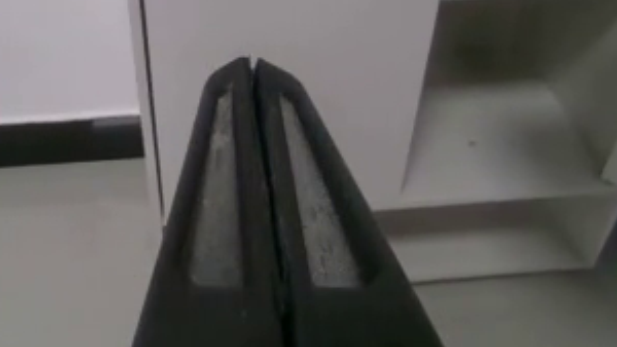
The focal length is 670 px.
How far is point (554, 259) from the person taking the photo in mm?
923

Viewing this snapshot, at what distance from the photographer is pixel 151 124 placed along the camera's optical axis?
615 mm

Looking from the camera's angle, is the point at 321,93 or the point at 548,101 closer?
the point at 321,93

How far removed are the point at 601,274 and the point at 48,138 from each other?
759 millimetres

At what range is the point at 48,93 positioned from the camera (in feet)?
2.862

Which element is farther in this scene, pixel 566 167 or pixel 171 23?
pixel 566 167

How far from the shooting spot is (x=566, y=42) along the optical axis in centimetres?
85.1

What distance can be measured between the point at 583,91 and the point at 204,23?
0.494 m

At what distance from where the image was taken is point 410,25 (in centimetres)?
61.2

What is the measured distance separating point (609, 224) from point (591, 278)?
0.311ft

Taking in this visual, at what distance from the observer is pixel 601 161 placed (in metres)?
0.827

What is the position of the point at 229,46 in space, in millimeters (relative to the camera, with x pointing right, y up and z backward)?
(-72, 113, -582)

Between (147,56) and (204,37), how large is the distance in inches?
2.08

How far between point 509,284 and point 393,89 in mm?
375

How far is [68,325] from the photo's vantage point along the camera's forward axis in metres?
0.783

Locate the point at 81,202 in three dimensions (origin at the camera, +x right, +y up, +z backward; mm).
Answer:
(-320, -41, -906)

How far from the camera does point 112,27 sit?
83.0 centimetres

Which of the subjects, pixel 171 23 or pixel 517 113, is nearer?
pixel 171 23

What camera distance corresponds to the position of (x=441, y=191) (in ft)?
2.602

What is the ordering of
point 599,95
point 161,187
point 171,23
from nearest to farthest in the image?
point 171,23, point 161,187, point 599,95

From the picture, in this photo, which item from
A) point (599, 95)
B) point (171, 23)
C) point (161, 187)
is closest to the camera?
point (171, 23)

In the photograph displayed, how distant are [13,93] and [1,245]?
0.206m

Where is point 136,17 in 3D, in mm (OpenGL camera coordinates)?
(-144, 130, -534)
